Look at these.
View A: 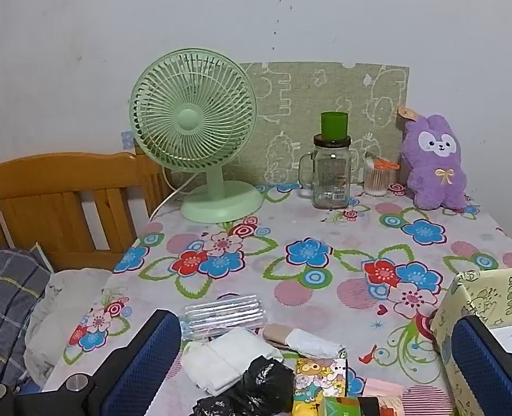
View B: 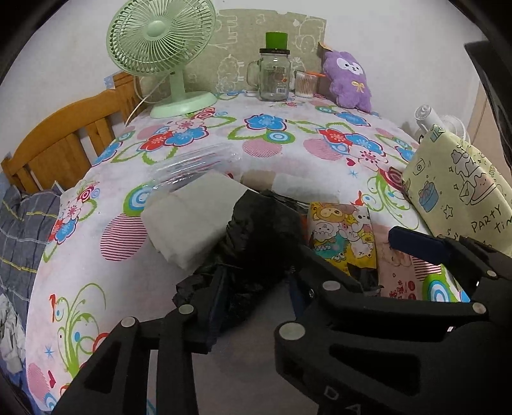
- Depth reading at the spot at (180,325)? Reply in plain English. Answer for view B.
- Looking through the camera, the spot at (180,325) is about 6.4 centimetres away.
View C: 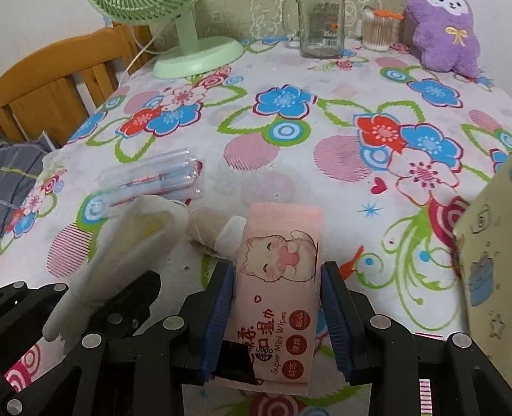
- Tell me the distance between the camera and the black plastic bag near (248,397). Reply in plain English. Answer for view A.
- Seen from the camera, the black plastic bag near (248,397) lies at a depth of 26.8 centimetres.
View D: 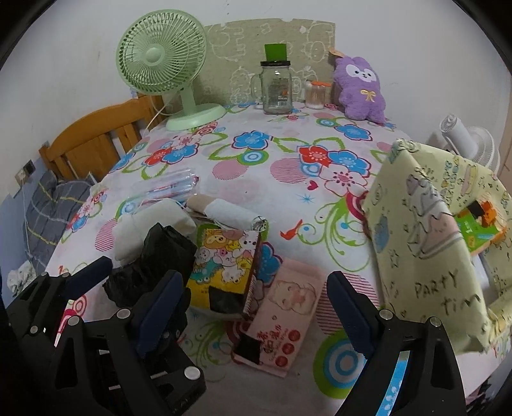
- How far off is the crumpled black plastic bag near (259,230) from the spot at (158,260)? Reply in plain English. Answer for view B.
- The distance from the spot at (158,260) to the crumpled black plastic bag near (259,230) is 9.1 centimetres.
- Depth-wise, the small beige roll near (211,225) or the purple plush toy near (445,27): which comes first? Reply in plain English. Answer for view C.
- Weighing the small beige roll near (211,225) against the purple plush toy near (445,27) for camera distance, the nearer is the small beige roll.
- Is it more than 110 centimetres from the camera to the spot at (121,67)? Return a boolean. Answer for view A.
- False
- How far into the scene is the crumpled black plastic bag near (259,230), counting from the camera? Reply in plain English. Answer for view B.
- Relative to the camera, the crumpled black plastic bag near (259,230) sits at a depth of 10.6 centimetres.
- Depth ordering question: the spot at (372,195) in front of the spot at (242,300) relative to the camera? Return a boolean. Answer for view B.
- False
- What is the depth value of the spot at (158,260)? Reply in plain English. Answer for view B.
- The camera sees the spot at (158,260) at a depth of 14.1 centimetres.
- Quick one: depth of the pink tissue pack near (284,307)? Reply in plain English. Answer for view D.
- The pink tissue pack near (284,307) sits 13.6 centimetres from the camera.
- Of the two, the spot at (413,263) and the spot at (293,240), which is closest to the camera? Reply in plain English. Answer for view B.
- The spot at (413,263) and the spot at (293,240) differ in depth, and the closer of them is the spot at (293,240).
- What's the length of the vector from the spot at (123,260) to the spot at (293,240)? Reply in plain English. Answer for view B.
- The spot at (293,240) lies at a distance from the spot at (123,260) of about 14.0 centimetres.
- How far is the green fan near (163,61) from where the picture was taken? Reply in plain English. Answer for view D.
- The depth of the green fan near (163,61) is 26.9 centimetres.
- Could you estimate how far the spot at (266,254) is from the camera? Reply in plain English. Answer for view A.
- The spot at (266,254) has a depth from the camera of 52.5 centimetres.
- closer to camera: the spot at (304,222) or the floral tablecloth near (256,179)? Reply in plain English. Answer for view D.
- Of the spot at (304,222) and the floral tablecloth near (256,179), the camera is closer to the spot at (304,222).
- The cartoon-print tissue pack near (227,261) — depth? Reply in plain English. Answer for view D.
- The depth of the cartoon-print tissue pack near (227,261) is 15.1 centimetres.
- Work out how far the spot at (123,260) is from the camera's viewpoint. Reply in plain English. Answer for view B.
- As far as I can tell, the spot at (123,260) is 13.7 centimetres from the camera.
